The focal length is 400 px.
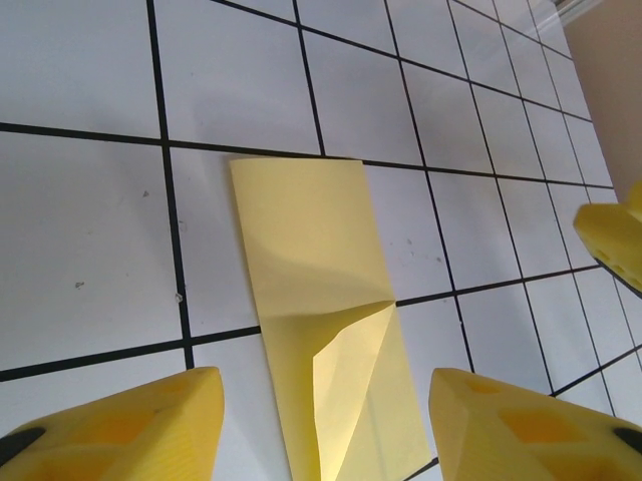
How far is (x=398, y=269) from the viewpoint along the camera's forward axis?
0.271m

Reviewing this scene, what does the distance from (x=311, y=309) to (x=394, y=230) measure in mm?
90

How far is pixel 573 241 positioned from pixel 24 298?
48.3cm

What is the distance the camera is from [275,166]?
23.5cm

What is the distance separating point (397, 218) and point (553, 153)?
0.959 feet

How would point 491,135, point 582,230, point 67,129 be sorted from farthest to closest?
1. point 491,135
2. point 582,230
3. point 67,129

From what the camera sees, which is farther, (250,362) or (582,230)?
(582,230)

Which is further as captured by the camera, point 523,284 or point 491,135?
point 491,135

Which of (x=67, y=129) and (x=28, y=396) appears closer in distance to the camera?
(x=28, y=396)

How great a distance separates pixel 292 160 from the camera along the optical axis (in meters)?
0.242

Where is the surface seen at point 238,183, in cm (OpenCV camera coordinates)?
(-4.4, -3.2, 21.8)

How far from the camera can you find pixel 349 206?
10.22 inches

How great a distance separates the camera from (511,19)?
0.488 metres

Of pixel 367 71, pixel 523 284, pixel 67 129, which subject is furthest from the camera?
pixel 523 284

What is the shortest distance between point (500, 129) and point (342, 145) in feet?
0.714

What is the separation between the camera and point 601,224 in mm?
232

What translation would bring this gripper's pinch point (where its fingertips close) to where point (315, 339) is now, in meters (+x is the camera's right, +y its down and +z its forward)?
(-0.003, 0.019, 0.126)

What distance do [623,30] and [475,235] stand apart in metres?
0.513

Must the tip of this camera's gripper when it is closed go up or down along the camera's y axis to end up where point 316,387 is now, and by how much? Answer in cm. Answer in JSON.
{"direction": "down", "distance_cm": 4.3}

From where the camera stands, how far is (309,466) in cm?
20.0

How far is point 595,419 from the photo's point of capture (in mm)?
67

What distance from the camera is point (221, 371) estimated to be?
18.8cm

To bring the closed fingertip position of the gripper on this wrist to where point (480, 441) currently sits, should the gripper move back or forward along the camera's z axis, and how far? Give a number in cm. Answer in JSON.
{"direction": "back", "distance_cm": 2.7}

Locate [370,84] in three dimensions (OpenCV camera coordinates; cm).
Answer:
(3.9, -12.1, 30.3)

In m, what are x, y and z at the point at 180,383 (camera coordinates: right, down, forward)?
(-0.029, 0.029, 0.082)

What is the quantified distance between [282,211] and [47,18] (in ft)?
0.474

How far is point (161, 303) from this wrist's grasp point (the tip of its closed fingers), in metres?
0.114
